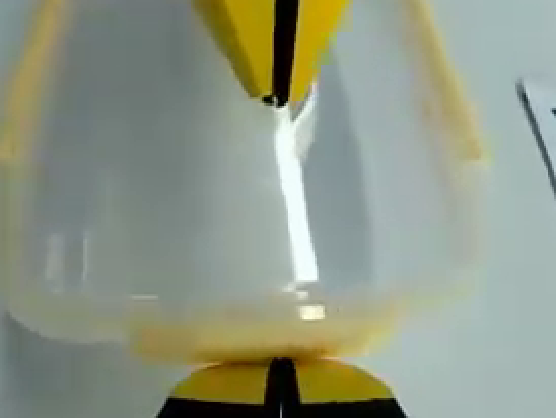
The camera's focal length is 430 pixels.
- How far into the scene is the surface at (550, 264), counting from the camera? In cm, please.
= 21.7
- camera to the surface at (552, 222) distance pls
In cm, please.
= 22.9
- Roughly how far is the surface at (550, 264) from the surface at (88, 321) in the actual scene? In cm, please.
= 24.6
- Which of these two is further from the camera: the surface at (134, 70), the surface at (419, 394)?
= surface at (134, 70)
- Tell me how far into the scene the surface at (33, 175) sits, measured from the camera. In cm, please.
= 17.3
